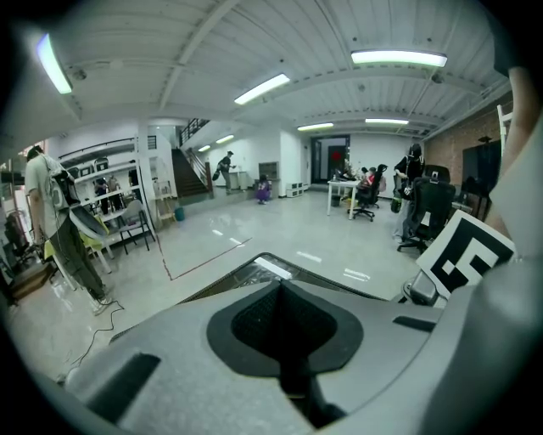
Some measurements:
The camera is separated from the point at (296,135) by 4.50 metres.
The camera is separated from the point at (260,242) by 1.82 metres.
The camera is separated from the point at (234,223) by 2.50 metres.
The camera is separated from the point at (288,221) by 2.56 metres.
